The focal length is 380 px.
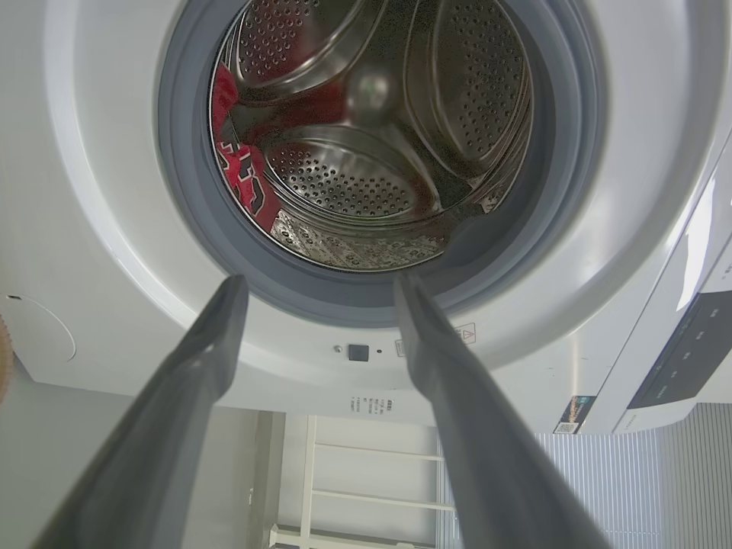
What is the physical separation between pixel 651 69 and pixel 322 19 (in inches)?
19.29

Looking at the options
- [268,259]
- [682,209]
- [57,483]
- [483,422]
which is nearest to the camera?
[483,422]

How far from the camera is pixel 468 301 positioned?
1.218 ft

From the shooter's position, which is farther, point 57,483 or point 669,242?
point 57,483

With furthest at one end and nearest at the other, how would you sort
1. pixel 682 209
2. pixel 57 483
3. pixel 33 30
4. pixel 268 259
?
pixel 57 483 > pixel 268 259 > pixel 682 209 > pixel 33 30

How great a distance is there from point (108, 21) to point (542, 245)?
0.385 meters

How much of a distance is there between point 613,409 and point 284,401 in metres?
0.362

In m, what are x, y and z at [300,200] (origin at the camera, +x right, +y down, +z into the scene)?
(-0.133, -0.149, 0.746)

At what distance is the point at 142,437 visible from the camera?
0.209 feet

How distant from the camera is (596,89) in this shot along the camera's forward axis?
26.6cm

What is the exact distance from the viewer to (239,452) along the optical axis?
1341 millimetres

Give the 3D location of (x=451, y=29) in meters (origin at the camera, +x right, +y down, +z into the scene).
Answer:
(0.128, -0.366, 0.556)

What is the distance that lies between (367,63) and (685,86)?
45.6 cm

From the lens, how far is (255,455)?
153.2 centimetres

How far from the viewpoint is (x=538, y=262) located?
344 mm

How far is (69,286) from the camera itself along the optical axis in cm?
36.1

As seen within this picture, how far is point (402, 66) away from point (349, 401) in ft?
1.672

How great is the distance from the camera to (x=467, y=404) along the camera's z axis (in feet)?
0.235

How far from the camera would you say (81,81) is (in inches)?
10.46

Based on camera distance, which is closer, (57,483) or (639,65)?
(639,65)

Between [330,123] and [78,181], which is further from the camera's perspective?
[330,123]

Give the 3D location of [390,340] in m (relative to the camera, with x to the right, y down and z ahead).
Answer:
(0.025, 0.070, 0.406)

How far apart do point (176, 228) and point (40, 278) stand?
173 millimetres
